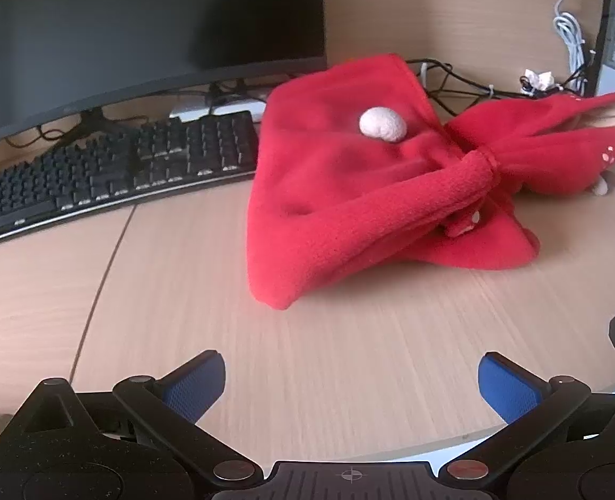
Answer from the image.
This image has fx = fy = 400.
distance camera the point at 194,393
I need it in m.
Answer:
0.117
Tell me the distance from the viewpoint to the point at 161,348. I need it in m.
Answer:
0.247
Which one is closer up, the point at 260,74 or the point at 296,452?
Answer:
point at 296,452
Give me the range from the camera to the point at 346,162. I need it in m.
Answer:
0.312
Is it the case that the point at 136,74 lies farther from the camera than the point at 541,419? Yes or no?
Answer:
Yes
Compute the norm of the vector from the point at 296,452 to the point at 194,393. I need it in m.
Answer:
0.098
